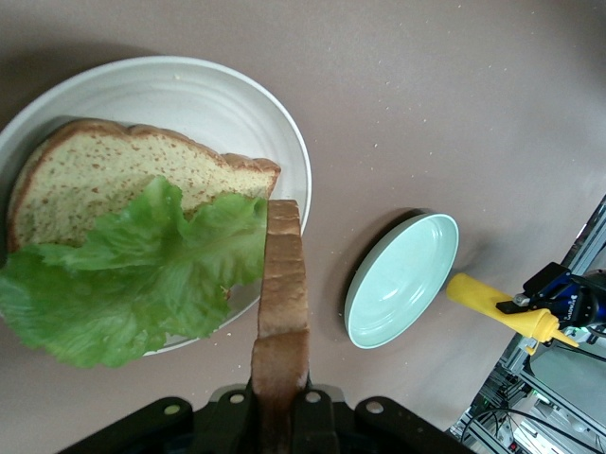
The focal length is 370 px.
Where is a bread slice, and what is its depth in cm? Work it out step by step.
Pixel: (280, 350)
Endpoints: (259, 326), (308, 327)
Apparent size = √((308 − 259)² + (327 − 326)²) = 49 px
Actual size ≈ 1.8 cm
Distance = focal length × actual size ÷ apparent size = 370 × 1.8 ÷ 49 = 13.6 cm
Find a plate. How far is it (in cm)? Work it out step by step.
Pixel: (401, 276)
Endpoints: (352, 339), (447, 216)
Apparent size = √((447 − 352)² + (339 − 216)²) = 155 px
Actual size ≈ 19.1 cm
Distance = focal length × actual size ÷ apparent size = 370 × 19.1 ÷ 155 = 45.6 cm
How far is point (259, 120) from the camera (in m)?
0.237
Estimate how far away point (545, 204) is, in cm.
75.5
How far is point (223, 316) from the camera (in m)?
0.235
